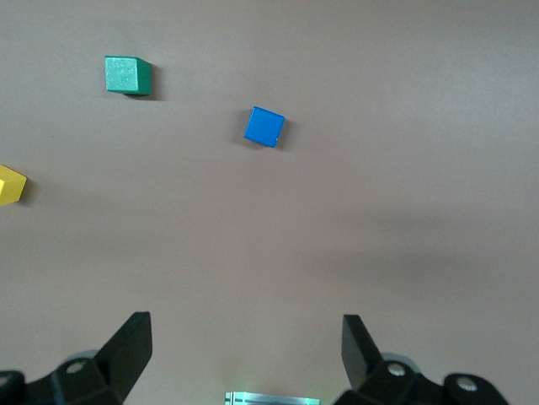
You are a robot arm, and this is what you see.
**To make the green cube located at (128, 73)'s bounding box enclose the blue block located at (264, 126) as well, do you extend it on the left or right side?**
Right.

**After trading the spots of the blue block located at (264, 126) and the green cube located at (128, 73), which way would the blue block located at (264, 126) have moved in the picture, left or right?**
Left.

